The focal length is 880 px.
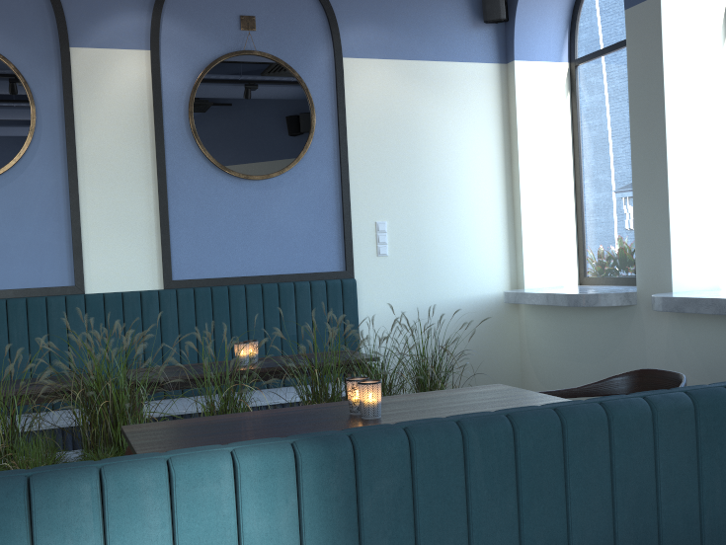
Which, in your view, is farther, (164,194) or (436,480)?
(164,194)

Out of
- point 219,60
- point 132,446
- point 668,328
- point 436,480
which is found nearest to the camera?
point 436,480

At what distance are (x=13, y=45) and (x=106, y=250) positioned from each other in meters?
1.34

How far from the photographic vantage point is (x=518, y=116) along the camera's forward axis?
6445 mm

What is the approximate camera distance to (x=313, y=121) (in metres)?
5.98

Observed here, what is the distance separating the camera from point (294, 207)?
5.96 meters

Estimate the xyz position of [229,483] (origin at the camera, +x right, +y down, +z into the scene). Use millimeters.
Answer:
(-228, 360, 1495)

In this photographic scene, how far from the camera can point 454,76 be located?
6.39 m

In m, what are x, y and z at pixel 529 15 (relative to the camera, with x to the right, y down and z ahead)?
(1.22, -1.88, 6.42)

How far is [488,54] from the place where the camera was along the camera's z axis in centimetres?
649

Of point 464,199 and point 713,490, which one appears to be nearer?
point 713,490

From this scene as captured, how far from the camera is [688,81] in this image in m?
4.99

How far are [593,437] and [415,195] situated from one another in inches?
181

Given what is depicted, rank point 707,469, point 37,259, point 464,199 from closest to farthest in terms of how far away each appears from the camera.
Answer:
point 707,469 < point 37,259 < point 464,199

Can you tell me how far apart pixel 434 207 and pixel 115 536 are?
199 inches

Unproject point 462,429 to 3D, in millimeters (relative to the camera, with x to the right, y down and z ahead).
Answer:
(191, 301, 1667)

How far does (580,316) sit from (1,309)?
12.0 ft

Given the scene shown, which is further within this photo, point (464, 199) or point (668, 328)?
point (464, 199)

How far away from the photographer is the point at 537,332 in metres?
6.32

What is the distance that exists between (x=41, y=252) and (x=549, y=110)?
371 centimetres

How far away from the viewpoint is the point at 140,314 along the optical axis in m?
5.53

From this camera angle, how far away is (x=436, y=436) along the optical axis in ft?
5.36

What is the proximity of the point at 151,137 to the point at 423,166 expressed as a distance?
191 centimetres
